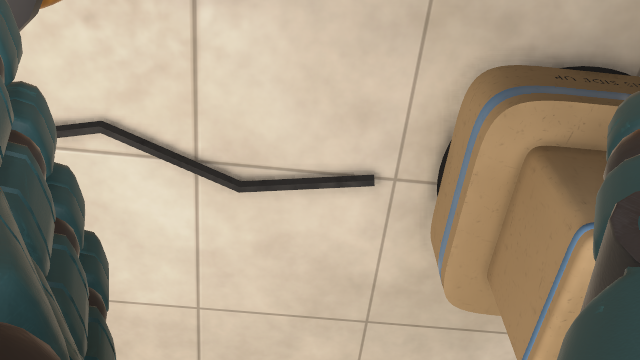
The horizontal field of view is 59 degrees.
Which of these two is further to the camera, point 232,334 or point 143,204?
point 232,334

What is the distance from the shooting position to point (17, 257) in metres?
0.062

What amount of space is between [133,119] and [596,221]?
1187 millimetres

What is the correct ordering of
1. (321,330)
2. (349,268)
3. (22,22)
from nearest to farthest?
(22,22) → (349,268) → (321,330)

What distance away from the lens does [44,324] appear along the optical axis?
0.063 meters

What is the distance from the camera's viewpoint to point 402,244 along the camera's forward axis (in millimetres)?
1386

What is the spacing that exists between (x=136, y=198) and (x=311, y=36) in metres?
0.563

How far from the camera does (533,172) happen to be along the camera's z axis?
0.989 m

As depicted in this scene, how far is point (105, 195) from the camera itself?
132.0 centimetres

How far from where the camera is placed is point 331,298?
1.481 meters

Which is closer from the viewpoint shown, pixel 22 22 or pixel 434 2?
pixel 22 22

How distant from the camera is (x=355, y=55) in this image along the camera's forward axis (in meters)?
1.139

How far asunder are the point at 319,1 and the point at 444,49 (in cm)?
26.6

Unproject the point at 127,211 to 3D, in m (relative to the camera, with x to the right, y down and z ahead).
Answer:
(-0.456, 0.075, 1.343)

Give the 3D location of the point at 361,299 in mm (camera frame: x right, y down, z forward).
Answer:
(108, 312, 1481)

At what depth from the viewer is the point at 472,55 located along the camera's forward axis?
1.137 metres

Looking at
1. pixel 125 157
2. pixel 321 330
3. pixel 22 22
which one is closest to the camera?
pixel 22 22

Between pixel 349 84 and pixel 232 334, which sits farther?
pixel 232 334

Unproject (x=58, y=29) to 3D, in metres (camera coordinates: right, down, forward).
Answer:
(-0.515, -0.296, 1.117)

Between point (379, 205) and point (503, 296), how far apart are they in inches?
14.44

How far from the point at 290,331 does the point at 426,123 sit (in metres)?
0.699

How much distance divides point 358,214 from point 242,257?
1.027 ft

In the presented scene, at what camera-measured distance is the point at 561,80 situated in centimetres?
106.7
